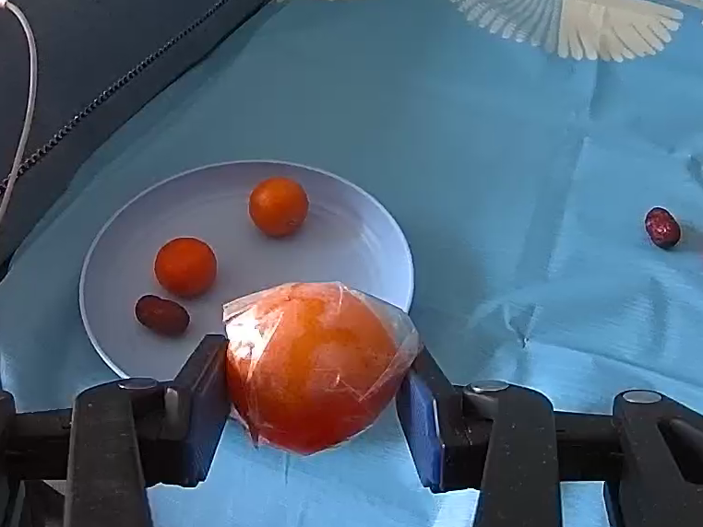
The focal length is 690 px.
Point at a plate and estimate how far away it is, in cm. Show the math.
Location: (349, 238)
Edge pixels: (80, 303), (388, 213)
Apparent size = √((388 − 80)² + (303 − 213)²) = 321 px
Actual size ≈ 20.1 cm
Distance = focal length × actual size ÷ apparent size = 690 × 20.1 ÷ 321 = 43.2 cm
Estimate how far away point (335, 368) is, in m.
0.12
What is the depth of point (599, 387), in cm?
36.0
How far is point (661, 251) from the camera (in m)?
0.44
